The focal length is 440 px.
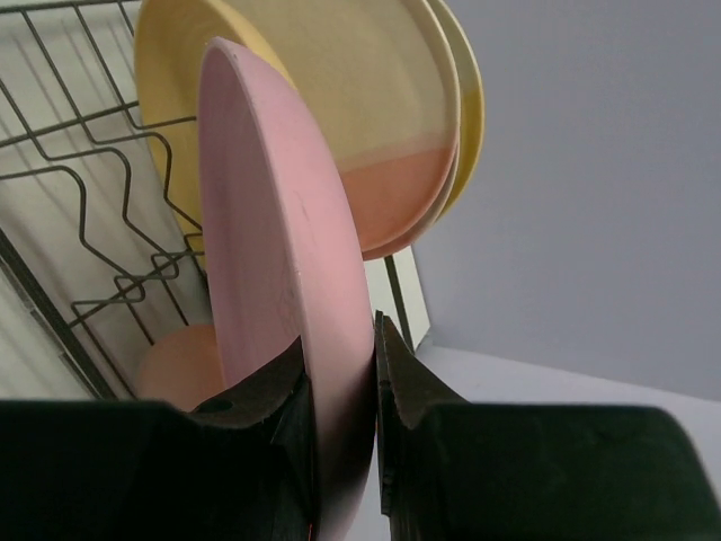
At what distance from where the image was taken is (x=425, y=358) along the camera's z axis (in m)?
0.753

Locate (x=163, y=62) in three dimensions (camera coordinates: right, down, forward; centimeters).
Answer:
(-12.1, -12.1, 25.9)

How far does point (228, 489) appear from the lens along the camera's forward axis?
49 mm

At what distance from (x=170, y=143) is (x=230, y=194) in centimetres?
10.1

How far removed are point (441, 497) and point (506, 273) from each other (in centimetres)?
61.3

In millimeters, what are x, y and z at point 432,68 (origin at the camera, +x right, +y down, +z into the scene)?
(36, -117, 258)

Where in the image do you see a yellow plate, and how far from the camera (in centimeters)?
(464,85), 26.9 centimeters

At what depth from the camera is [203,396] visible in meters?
0.265

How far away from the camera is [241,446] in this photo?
4.6 centimetres

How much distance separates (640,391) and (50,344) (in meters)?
0.663

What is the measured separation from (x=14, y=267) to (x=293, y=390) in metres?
0.274

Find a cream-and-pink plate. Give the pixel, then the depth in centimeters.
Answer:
[389, 135], 28.7 centimeters

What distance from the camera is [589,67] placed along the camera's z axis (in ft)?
1.399

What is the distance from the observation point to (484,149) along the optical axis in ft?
1.739

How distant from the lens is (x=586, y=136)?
1.519 feet

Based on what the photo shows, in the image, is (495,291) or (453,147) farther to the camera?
(495,291)

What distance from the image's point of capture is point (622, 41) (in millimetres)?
402

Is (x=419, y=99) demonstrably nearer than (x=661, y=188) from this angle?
Yes

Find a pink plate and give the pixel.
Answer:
[276, 271]

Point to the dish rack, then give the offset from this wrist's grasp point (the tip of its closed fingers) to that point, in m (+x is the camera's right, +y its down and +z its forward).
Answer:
(85, 231), offset (-0.187, -0.043, 0.147)

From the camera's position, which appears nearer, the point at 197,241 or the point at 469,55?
the point at 469,55
